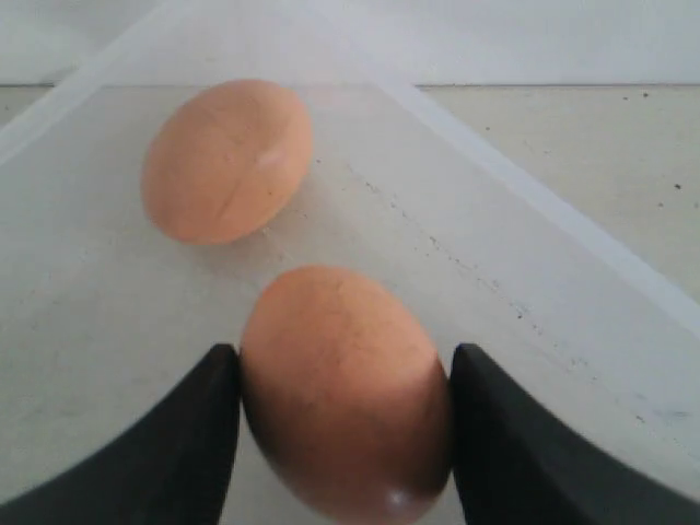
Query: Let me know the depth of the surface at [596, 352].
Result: roughly 17.6cm
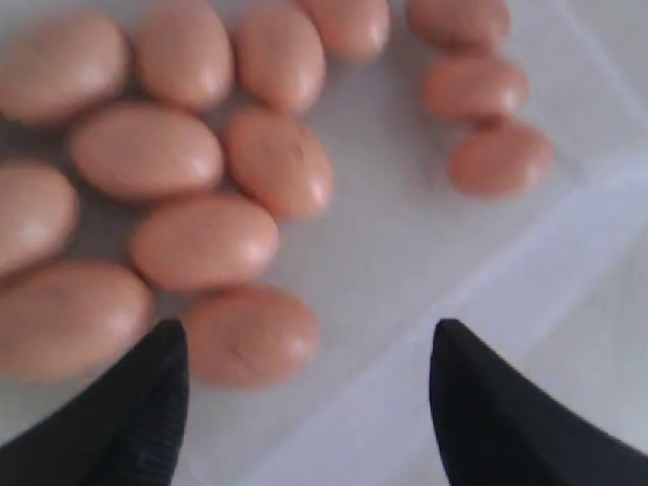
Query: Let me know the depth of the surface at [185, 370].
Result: roughly 11.7cm
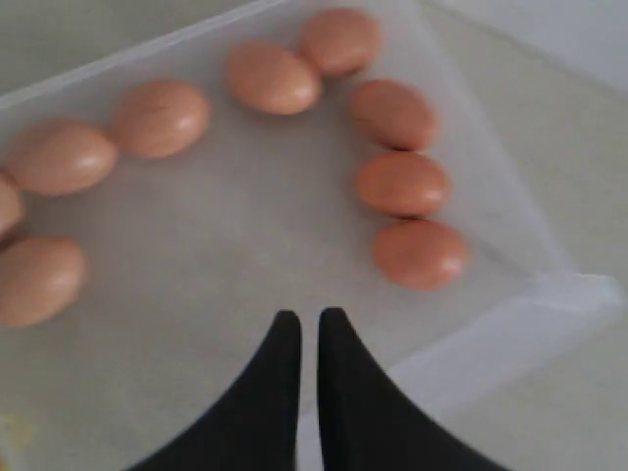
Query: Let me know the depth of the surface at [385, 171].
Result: roughly 29.3cm
